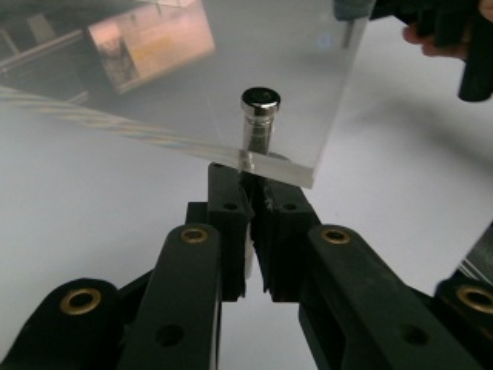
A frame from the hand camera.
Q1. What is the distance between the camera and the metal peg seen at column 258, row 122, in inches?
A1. The camera is 3.6 in from the metal peg seen at column 258, row 122.

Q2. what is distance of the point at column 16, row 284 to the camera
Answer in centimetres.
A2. About 12.1 cm from the camera.

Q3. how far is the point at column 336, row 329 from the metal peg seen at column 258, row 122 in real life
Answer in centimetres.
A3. Approximately 5.4 cm.

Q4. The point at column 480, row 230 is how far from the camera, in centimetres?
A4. 25.1 cm or so.

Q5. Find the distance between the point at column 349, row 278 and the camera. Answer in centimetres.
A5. Around 6.3 cm.

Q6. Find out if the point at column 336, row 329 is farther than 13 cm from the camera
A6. no

